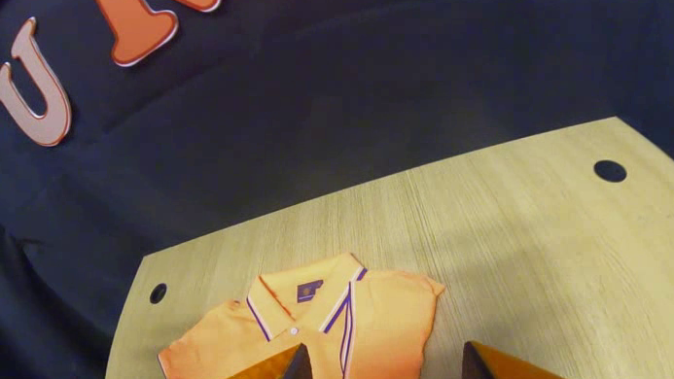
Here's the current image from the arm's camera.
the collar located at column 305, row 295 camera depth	0.377 m
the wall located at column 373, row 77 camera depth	0.383 m
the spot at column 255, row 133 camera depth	0.444 m
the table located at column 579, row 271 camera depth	0.252 m
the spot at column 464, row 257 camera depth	0.339 m
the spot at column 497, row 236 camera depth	0.341 m
